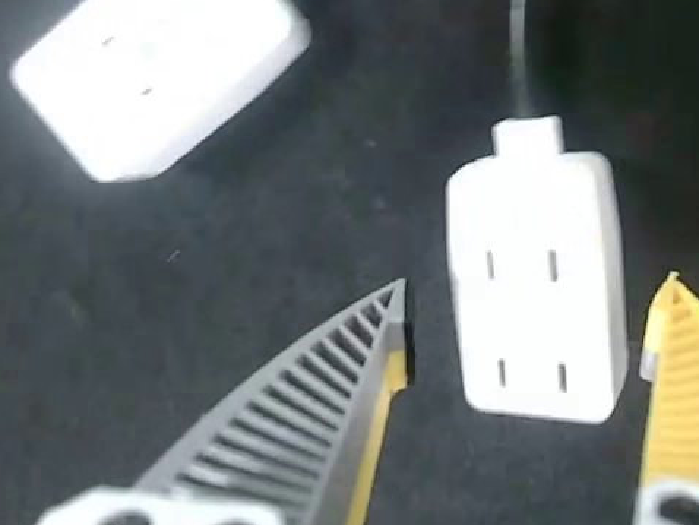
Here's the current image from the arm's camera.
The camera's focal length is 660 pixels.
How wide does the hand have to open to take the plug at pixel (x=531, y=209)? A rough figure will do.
3 cm

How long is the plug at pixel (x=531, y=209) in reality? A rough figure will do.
6 cm

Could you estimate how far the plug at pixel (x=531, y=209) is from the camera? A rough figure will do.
12 cm

